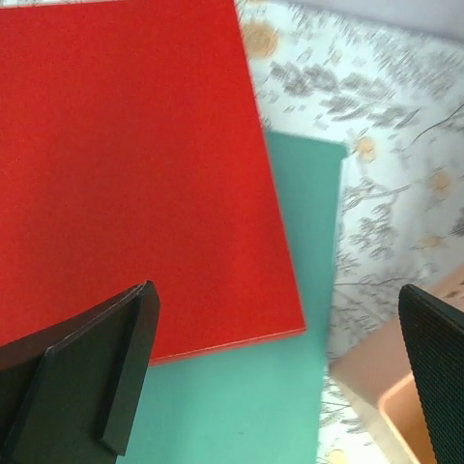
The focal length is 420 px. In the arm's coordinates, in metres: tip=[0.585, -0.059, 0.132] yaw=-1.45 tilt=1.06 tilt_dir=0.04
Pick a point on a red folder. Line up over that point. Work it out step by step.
Red folder: pixel (71, 171)
Where the gripper would land: (255, 297)
Gap right in the image: about -0.109 m
Gap up in the image: about 0.073 m
Image right, in the arm's axes = (cos(yaw), sin(yaw)) = (cos(-1.45), sin(-1.45)) = (0.121, -0.993)
Image up, in the arm's axes = (-sin(yaw), cos(yaw)) = (0.993, 0.121)
Move = gap right * image right + gap up * image up = -0.109 * (0.121, -0.993) + 0.073 * (0.993, 0.121) = (0.059, 0.117) m
Target = tip + move = (0.585, -0.059) + (0.059, 0.117) = (0.644, 0.058) m
Distance to move = sqrt(0.059^2 + 0.117^2) = 0.131 m
Lined up before moving (within 0.02 m)? 0.131 >= 0.02, so no
